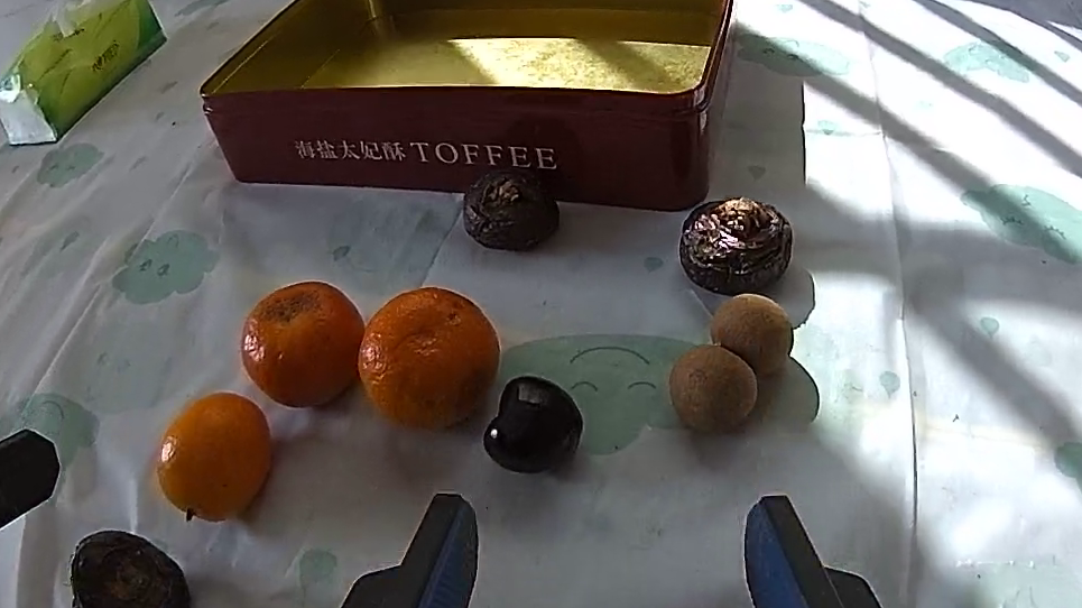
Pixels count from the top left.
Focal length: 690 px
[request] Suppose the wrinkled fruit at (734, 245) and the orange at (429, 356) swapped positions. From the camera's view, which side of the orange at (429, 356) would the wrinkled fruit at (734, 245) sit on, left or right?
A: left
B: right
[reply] A
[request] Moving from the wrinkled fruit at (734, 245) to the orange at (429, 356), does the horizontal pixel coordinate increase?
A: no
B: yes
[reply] A
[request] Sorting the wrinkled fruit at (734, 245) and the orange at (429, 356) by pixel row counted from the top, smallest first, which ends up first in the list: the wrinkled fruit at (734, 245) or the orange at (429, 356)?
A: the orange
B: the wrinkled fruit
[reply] B
